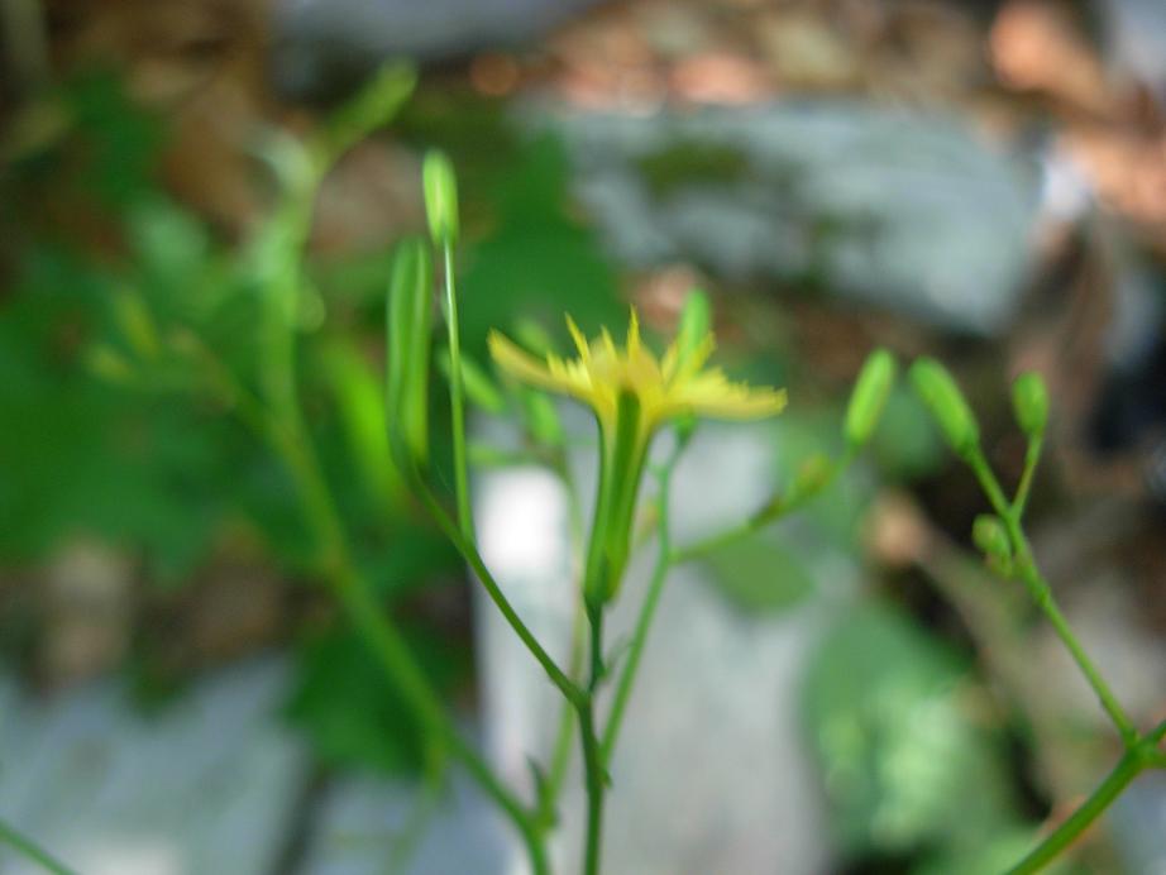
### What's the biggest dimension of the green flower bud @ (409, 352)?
roughly 1.2 cm

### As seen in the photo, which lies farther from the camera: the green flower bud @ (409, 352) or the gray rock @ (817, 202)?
the gray rock

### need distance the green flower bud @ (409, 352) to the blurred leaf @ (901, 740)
roughly 16.8 cm

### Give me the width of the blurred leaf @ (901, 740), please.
roughly 2.1 cm

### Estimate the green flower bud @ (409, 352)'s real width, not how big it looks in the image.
roughly 0.2 cm

